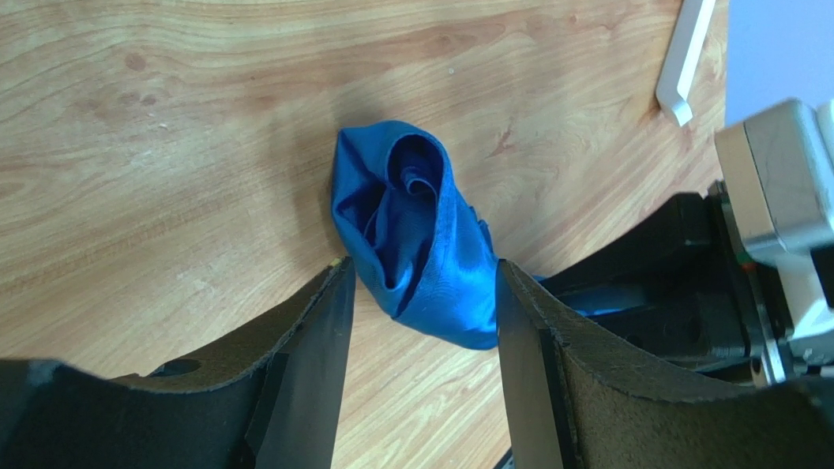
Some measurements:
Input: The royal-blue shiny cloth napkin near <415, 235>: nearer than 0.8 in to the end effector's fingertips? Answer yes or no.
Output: No.
